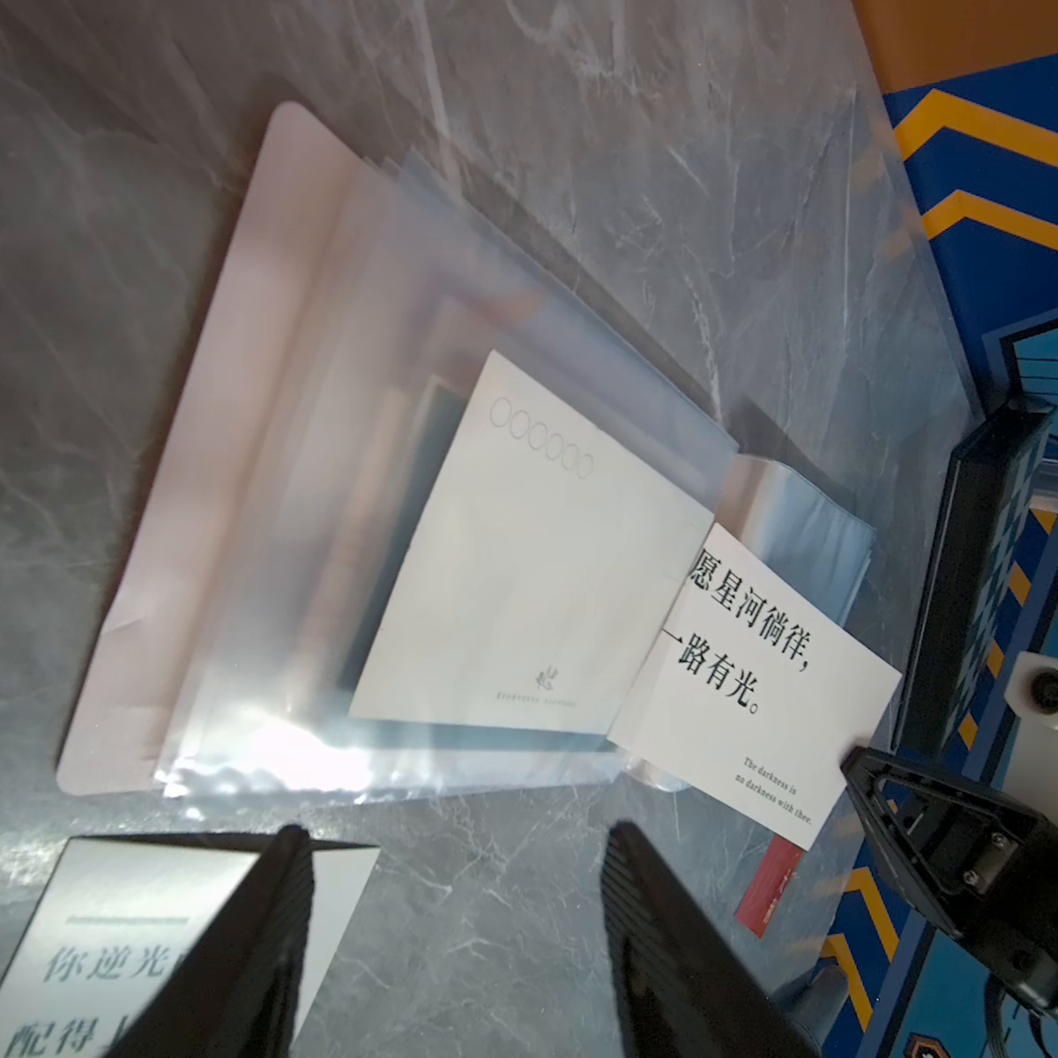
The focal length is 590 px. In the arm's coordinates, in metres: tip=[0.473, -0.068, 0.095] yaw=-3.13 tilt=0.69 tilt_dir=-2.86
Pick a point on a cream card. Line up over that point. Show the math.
Cream card: pixel (131, 897)
Where the gripper would land: (282, 663)
Error right in the picture ≈ -0.041 m
Error up in the picture ≈ -0.047 m
Picture right, in the arm's axes = (cos(yaw), sin(yaw)) = (cos(-3.13), sin(-3.13)) = (-1.000, -0.012)
Picture up, in the arm's axes = (-sin(yaw), cos(yaw)) = (0.012, -1.000)
Move = error right · picture right + error up · picture up = -0.041 · (-1.000, -0.012) + (-0.047) · (0.012, -1.000) = (0.040, 0.047) m
Goal = tip + move = (0.473, -0.068) + (0.040, 0.047) = (0.513, -0.021) m
Length of the move = √(0.040² + 0.047²) = 0.062 m
Lined up before moving (within 0.02 m)? 0.062 ≥ 0.02, so no
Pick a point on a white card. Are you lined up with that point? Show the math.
White card: pixel (760, 692)
Where the gripper would land: (282, 663)
Error right in the picture ≈ 0.200 m
Error up in the picture ≈ -0.072 m
Picture right, in the arm's axes = (cos(yaw), sin(yaw)) = (cos(-3.13), sin(-3.13)) = (-1.000, -0.012)
Picture up, in the arm's axes = (-sin(yaw), cos(yaw)) = (0.012, -1.000)
Move = error right · picture right + error up · picture up = 0.200 · (-1.000, -0.012) + (-0.072) · (0.012, -1.000) = (-0.201, 0.070) m
Goal = tip + move = (0.473, -0.068) + (-0.201, 0.070) = (0.272, 0.002) m
Length of the move = √((-0.201)² + 0.070²) = 0.213 m
Lined up (within 0.02 m)? 0.213 ≥ 0.02, so no
